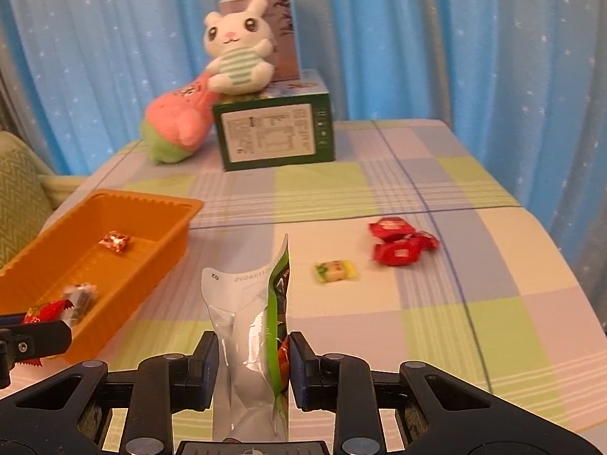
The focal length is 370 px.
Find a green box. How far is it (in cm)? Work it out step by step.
Pixel: (276, 125)
Edges: (215, 125), (331, 114)
Size in pixels = √((331 - 215)² + (125 - 114)²) = 117 px
Real size ≈ 20.1 cm
Depth = focal length · real size / size in pixels = 370 · 20.1 / 117 = 63.6 cm
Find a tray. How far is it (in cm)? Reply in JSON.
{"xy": [65, 254], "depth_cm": 49.4}
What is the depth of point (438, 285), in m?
0.372
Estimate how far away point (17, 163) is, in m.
1.162
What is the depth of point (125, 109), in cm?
115.5
